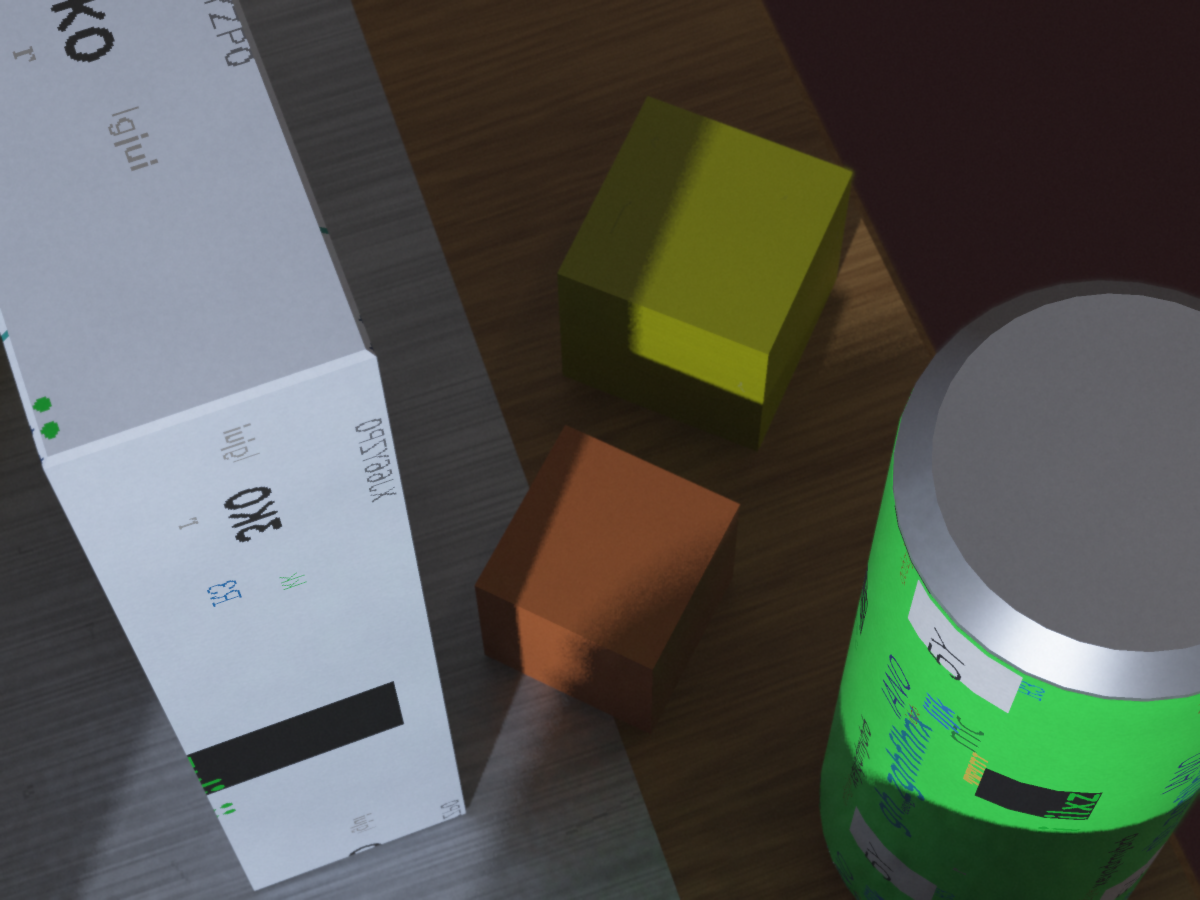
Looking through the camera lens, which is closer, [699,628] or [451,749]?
[451,749]

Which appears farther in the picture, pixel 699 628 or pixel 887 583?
pixel 699 628

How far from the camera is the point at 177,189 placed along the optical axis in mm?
274

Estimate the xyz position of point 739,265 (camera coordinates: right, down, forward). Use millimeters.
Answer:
(23, -30, 414)

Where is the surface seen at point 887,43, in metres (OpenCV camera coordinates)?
(0.168, -0.238, 1.497)

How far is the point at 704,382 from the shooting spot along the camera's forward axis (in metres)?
0.426

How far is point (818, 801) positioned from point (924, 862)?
2.10 inches

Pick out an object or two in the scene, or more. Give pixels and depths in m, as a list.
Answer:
- box (217, 422): 0.266 m

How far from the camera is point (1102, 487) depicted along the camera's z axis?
0.291 metres

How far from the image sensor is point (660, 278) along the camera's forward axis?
0.414m

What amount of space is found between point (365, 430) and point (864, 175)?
1.203 metres

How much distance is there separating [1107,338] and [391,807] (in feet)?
0.494

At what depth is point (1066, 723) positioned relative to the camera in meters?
0.295

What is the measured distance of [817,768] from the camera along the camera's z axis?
0.417 m

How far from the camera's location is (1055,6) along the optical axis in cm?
150.7

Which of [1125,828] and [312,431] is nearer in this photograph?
[312,431]

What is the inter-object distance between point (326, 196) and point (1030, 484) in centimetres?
20.4

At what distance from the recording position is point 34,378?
26.4cm
